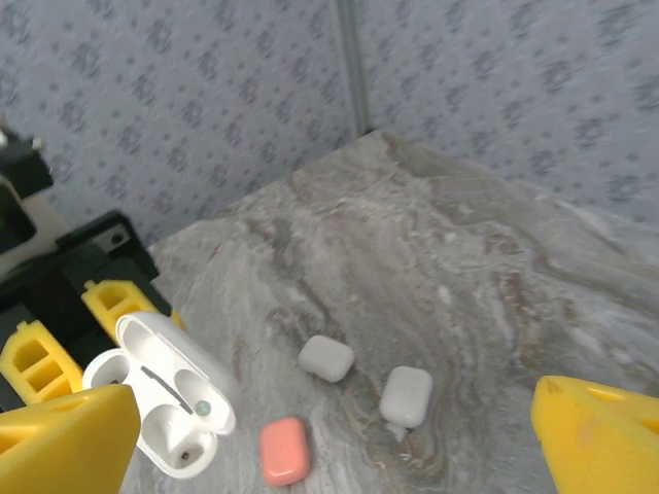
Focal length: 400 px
Centring the lid at column 149, row 339 horizontally in the frame: does it need to travel right or left? Answer in JSON. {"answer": "right"}
Is the straight-line distance from the robot's fingertips to the charging case at column 186, row 395 more than 0.13 meters? Answer in JSON. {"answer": false}
